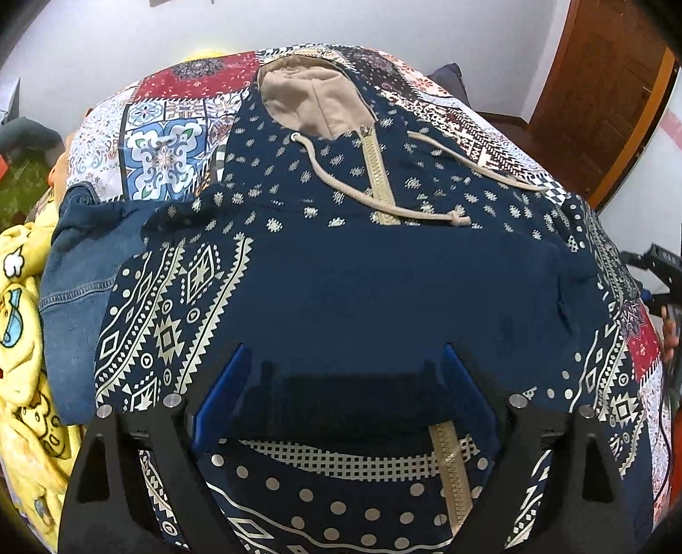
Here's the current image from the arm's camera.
the bed near 179,123 distance to camera: 28 cm
pixel 220,134 distance to camera: 31 cm
pixel 280,312 distance to camera: 15 cm
pixel 461,375 distance to camera: 8 cm
pixel 188,364 distance to camera: 14 cm
pixel 500,297 distance to camera: 16 cm
